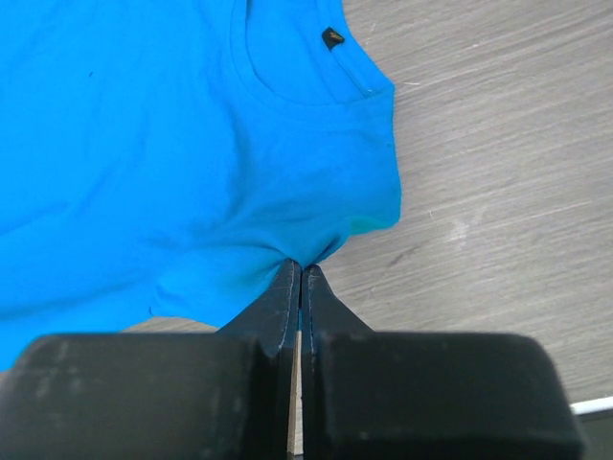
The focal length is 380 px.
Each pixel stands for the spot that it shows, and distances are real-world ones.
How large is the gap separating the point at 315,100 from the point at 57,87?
266 mm

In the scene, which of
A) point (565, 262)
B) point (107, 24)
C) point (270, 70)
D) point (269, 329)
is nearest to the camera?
point (269, 329)

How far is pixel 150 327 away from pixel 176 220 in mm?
107

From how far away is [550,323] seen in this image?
304 mm

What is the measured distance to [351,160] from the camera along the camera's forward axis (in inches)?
12.82

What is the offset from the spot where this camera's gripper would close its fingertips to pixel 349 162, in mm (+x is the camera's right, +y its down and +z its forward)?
(38, -76, 177)

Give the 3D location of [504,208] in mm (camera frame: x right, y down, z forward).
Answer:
(163, -18, 310)

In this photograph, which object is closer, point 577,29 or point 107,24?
point 577,29

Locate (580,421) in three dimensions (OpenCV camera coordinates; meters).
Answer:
(0.215, 0.151, 0.293)

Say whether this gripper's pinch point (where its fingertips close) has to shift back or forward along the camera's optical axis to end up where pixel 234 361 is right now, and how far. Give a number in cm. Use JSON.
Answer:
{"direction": "back", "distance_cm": 11.4}

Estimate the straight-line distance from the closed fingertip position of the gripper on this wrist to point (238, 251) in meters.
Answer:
0.19

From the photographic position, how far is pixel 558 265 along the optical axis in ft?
0.99

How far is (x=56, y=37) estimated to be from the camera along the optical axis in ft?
1.24

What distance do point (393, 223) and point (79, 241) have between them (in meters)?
0.30

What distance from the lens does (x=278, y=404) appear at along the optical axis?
5.9 centimetres

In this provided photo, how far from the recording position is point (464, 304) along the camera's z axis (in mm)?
315

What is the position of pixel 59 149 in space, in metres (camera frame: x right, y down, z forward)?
(-0.251, -0.080, 0.376)

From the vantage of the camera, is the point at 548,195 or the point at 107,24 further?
the point at 107,24

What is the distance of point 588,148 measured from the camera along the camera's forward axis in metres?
0.30

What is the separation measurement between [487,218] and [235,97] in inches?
9.70

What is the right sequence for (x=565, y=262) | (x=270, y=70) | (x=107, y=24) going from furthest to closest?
1. (x=107, y=24)
2. (x=270, y=70)
3. (x=565, y=262)

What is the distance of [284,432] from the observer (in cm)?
7.5

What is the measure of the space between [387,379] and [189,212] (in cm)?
34.0

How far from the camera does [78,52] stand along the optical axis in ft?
1.22

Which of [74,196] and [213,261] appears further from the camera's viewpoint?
[74,196]

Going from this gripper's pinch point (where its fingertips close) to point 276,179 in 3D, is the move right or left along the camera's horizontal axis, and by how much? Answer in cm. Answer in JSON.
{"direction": "left", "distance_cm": 2.6}

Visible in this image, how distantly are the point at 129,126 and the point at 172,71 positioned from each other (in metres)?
0.07
